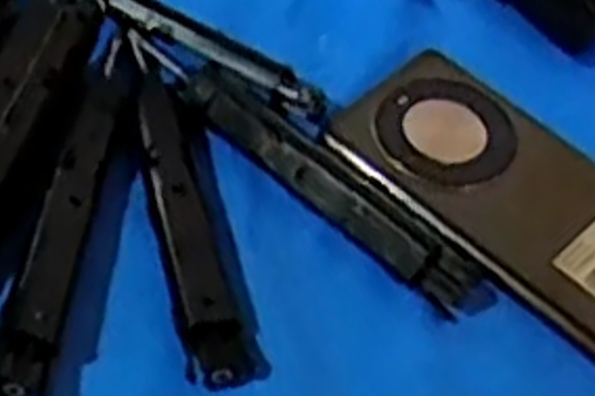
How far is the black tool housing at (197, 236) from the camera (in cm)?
44.3
